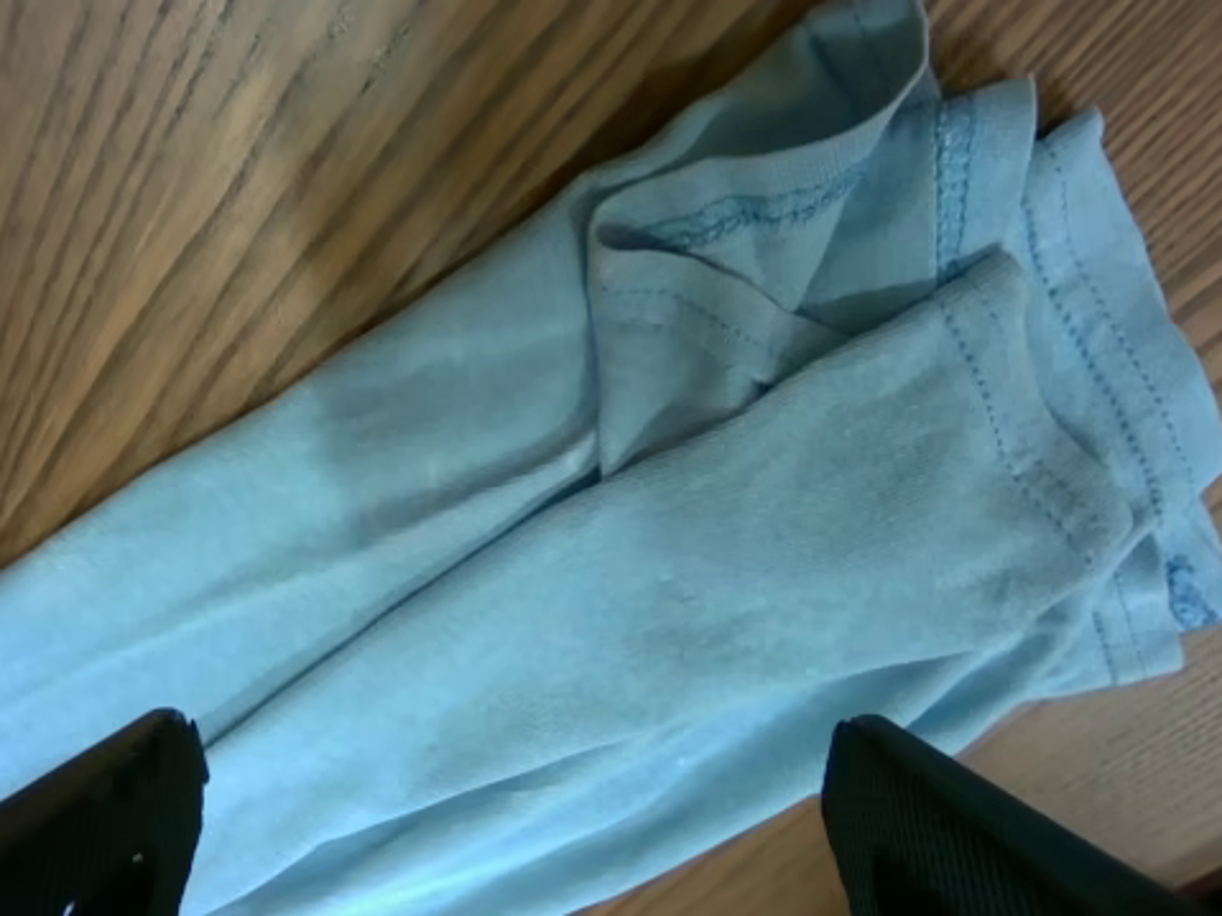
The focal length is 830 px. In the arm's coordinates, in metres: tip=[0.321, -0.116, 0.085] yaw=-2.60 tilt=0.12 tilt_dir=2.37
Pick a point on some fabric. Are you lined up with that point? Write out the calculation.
Fabric: pixel (751, 478)
Where the gripper would land: (502, 400)
Offset right in the picture ≈ 0.050 m
Offset up in the picture ≈ -0.014 m
Picture right, in the arm's axes = (cos(yaw), sin(yaw)) = (cos(-2.60), sin(-2.60)) = (-0.857, -0.516)
Picture up, in the arm's axes = (-sin(yaw), cos(yaw)) = (0.516, -0.857)
Move = offset right × picture right + offset up × picture up = 0.050 × (-0.857, -0.516) + (-0.014) × (0.516, -0.857) = (-0.050, -0.014) m
Goal = tip + move = (0.321, -0.116) + (-0.050, -0.014) = (0.271, -0.130) m
Distance to move = √((-0.050)² + (-0.014)²) = 0.052 m
Lined up (within 0.02 m)? 0.052 ≥ 0.02, so no
